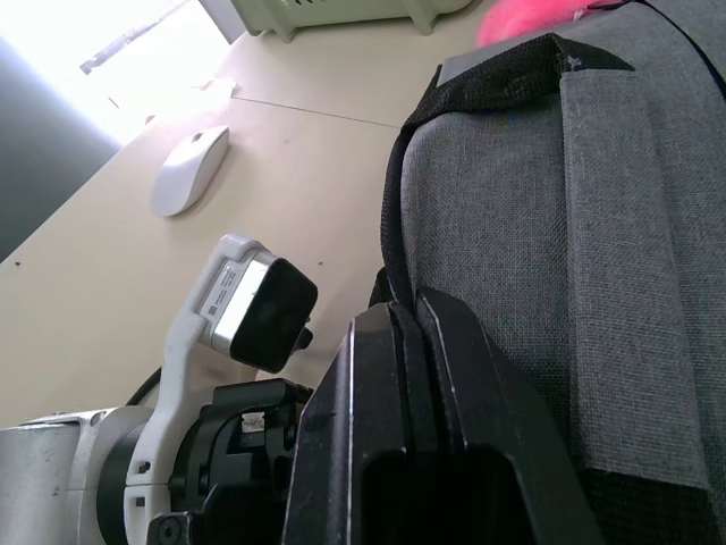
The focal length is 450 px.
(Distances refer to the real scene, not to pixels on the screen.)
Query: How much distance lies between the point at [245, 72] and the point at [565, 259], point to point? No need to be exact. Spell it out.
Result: Fifty-three centimetres
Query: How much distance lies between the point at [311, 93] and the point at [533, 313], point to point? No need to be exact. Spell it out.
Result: Thirty-eight centimetres
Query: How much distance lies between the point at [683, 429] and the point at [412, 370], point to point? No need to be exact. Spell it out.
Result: Four centimetres
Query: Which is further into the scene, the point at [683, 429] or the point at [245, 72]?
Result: The point at [245, 72]
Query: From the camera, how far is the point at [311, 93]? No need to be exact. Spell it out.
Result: Forty-two centimetres
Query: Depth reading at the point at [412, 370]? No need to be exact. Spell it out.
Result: Seven centimetres
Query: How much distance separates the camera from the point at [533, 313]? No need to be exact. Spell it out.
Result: Ten centimetres
